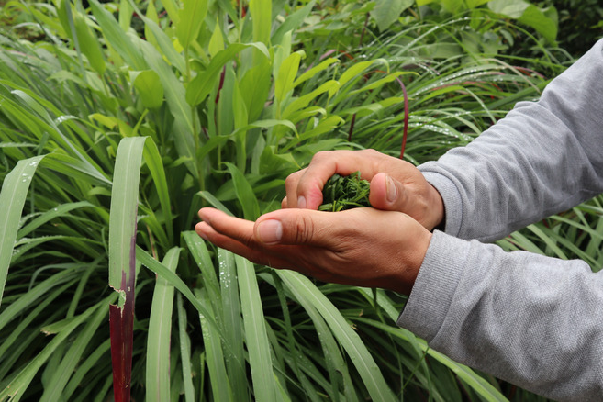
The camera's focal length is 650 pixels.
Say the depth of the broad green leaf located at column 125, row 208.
About 20.0 inches
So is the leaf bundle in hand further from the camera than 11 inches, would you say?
Yep
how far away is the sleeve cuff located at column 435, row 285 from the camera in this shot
About 19.4 inches
